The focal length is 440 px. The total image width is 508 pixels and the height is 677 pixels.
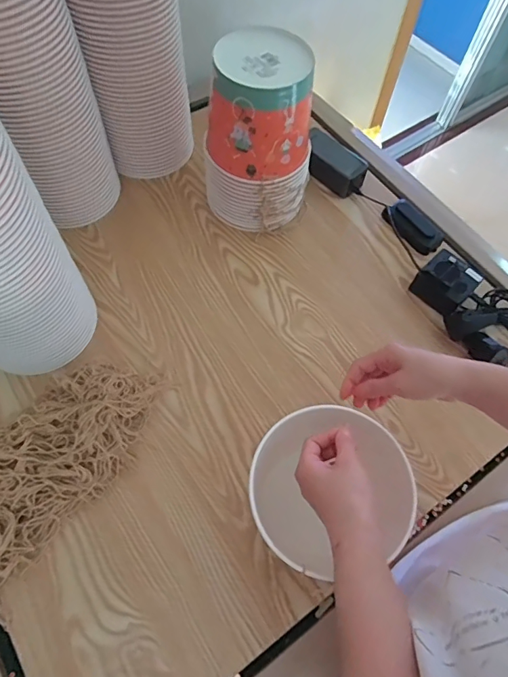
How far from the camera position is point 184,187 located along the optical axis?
2.549 feet

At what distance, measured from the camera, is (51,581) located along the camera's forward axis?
49.9cm

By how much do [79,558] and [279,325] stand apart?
0.40 meters

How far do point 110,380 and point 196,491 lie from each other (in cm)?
17.8

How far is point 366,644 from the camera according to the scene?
326 mm

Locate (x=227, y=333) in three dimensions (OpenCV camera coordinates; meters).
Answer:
(-0.039, -0.007, 0.652)

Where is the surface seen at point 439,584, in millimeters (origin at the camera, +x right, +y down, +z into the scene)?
(156, 206, 370)

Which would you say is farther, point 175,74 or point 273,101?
point 175,74

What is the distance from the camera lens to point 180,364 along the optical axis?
24.59 inches

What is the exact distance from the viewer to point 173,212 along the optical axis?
2.480ft

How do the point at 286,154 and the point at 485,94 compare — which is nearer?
the point at 286,154

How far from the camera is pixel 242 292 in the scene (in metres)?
0.69

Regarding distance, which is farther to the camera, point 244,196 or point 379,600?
point 244,196

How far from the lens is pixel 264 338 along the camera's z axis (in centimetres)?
65.2

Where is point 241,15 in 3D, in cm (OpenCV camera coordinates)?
(-5.2, -134.3, 183.7)

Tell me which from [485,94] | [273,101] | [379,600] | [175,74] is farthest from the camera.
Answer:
[485,94]

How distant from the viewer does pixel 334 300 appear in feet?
2.25

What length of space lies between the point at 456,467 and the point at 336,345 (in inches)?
8.97

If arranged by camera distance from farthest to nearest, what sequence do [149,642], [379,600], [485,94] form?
[485,94], [149,642], [379,600]

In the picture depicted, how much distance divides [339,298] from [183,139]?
0.40 metres

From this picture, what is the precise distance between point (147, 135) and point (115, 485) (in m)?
0.55

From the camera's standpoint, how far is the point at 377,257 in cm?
73.2

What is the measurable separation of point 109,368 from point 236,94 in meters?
0.39
